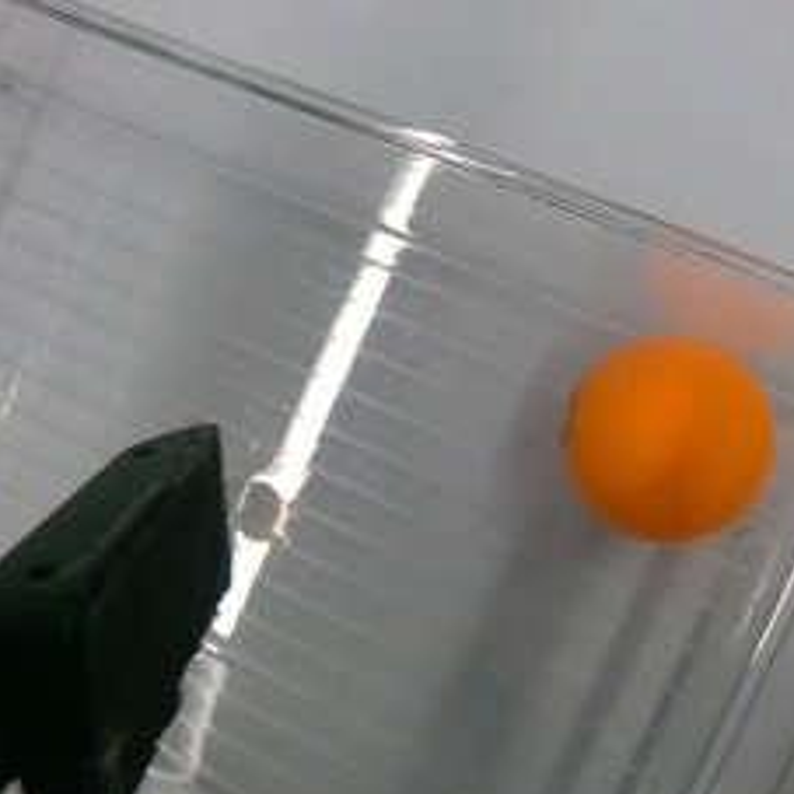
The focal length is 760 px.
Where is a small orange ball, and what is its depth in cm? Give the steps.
Location: (669, 445)
Edges: (568, 438), (771, 438)
Apparent size = 771 - 568 = 203 px
Actual size: about 3.7 cm
Distance = focal length * actual size / apparent size = 760 * 3.7 / 203 = 13.9 cm
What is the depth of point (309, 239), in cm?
19.3
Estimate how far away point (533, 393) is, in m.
0.182
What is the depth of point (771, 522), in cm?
17.2
